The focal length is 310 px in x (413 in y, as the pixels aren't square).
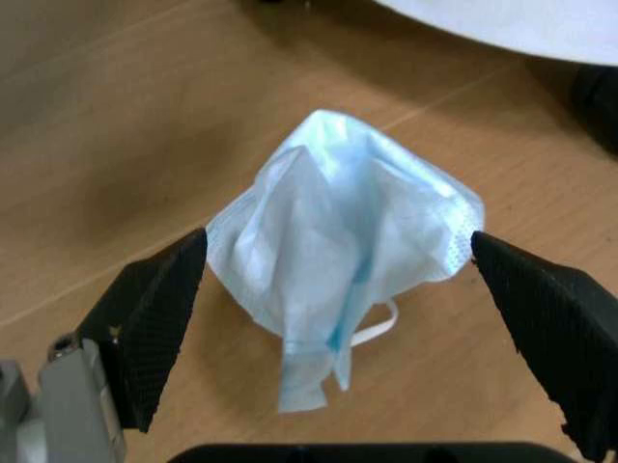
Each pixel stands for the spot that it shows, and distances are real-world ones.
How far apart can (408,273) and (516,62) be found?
13.3 centimetres

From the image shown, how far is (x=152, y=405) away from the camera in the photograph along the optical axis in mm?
81

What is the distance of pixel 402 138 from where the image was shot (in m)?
0.17

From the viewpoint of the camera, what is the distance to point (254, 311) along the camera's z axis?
5.63 inches

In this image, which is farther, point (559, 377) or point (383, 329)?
point (383, 329)

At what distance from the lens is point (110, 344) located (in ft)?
0.23

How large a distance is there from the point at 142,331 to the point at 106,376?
0.01 meters

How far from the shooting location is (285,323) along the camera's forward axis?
0.14 m

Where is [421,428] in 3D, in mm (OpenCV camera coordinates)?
(47, 60, 128)

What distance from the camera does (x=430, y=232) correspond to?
0.13m

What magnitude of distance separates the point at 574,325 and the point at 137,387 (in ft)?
0.35

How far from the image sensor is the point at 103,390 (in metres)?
0.07

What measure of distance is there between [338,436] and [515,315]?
0.08m

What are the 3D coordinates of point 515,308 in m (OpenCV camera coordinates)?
(0.065, 0.017, 0.097)

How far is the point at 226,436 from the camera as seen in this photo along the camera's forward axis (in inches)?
5.29

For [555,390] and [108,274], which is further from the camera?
[108,274]

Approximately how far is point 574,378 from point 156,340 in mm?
108

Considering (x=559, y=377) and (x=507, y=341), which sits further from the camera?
(x=507, y=341)

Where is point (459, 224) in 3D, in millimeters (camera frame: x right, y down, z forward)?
(66, -3, 134)

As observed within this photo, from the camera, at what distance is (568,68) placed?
0.18 m

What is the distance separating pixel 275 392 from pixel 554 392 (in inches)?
3.89
